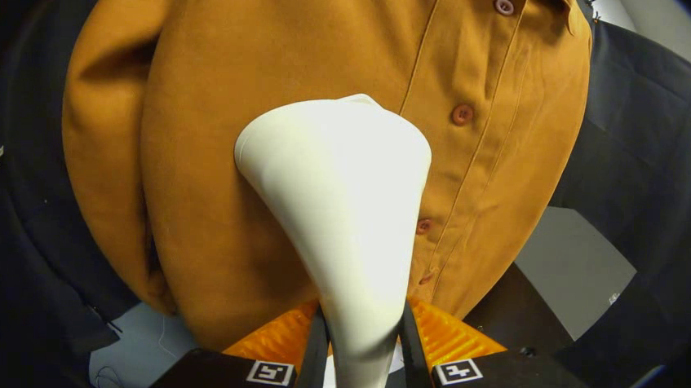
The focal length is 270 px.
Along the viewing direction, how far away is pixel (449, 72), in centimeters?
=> 12.9
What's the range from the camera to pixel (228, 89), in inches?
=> 4.1
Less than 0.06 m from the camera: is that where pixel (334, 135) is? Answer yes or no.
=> No.
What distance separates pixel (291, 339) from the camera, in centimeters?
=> 9.6
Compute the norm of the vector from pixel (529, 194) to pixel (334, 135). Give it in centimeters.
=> 20.9
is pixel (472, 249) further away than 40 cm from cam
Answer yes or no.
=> No.
